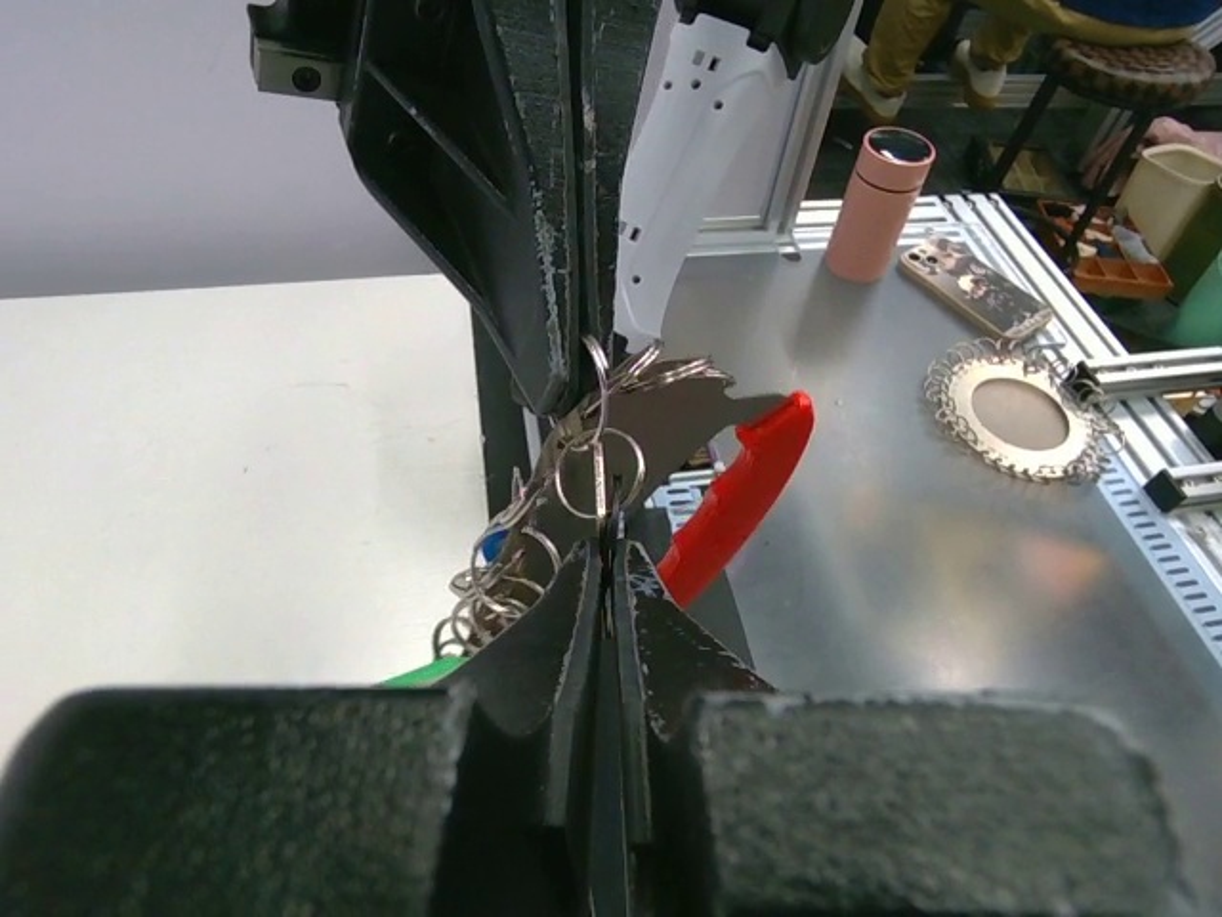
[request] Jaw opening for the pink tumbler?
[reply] Just about 2.4 in.
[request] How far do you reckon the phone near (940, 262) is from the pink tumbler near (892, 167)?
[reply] About 5.9 in apart.
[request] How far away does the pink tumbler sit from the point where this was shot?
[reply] The pink tumbler sits about 26.1 in away.
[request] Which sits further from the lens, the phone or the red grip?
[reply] The phone is further.
